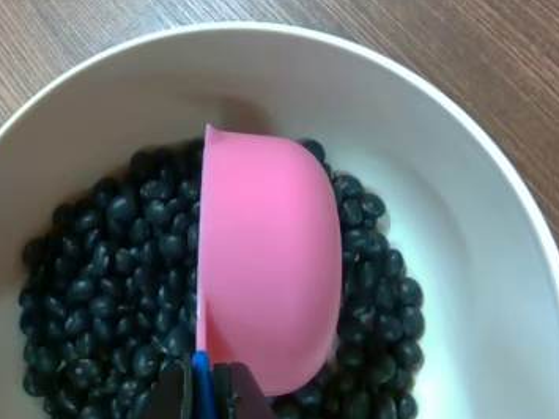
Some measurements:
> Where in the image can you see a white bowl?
column 484, row 265
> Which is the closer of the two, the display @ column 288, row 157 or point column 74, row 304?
This image doesn't seem to have a display in it.
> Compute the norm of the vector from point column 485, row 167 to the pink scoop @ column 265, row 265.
0.06 m
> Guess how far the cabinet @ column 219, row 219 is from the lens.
I can't find the cabinet in this picture.
